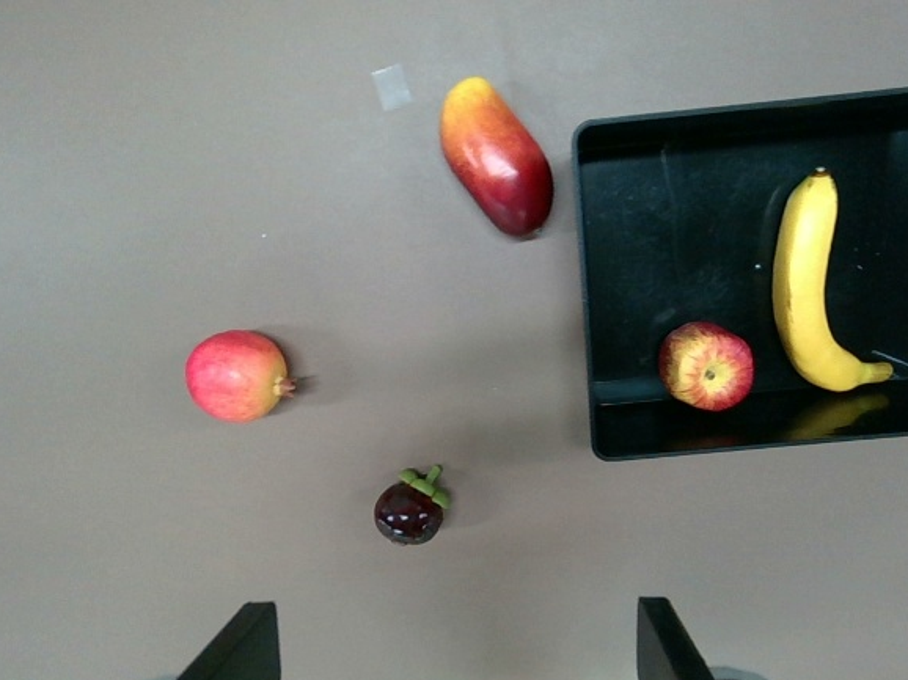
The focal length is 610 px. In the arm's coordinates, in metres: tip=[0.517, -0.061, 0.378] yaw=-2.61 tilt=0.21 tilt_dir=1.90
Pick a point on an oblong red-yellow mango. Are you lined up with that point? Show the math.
Oblong red-yellow mango: at (497, 156)
Going straight down, the gripper lands at: (505, 325)
Gap right in the picture ≈ -0.002 m
Gap up in the picture ≈ 0.135 m
Picture right, in the arm's axes = (cos(yaw), sin(yaw)) = (cos(-2.61), sin(-2.61)) = (-0.862, -0.507)
Picture up, in the arm's axes = (-sin(yaw), cos(yaw)) = (0.507, -0.862)
Move = gap right * picture right + gap up * picture up = -0.002 * (-0.862, -0.507) + 0.135 * (0.507, -0.862) = (0.070, -0.115) m
Target = tip + move = (0.517, -0.061) + (0.070, -0.115) = (0.587, -0.176) m
Length of the move = sqrt(0.070^2 + (-0.115)^2) = 0.135 m
Lined up (within 0.02 m)? 0.135 >= 0.02, so no
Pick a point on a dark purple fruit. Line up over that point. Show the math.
Dark purple fruit: at (410, 509)
Going straight down, the gripper lands at: (505, 325)
Gap right in the picture ≈ -0.084 m
Gap up in the picture ≈ -0.151 m
Picture right, in the arm's axes = (cos(yaw), sin(yaw)) = (cos(-2.61), sin(-2.61)) = (-0.862, -0.507)
Picture up, in the arm's axes = (-sin(yaw), cos(yaw)) = (0.507, -0.862)
Move = gap right * picture right + gap up * picture up = -0.084 * (-0.862, -0.507) + (-0.151) * (0.507, -0.862) = (-0.004, 0.173) m
Target = tip + move = (0.517, -0.061) + (-0.004, 0.173) = (0.513, 0.112) m
Length of the move = sqrt((-0.004)^2 + 0.173^2) = 0.173 m
Lined up before the move (within 0.02 m)? 0.173 >= 0.02, so no
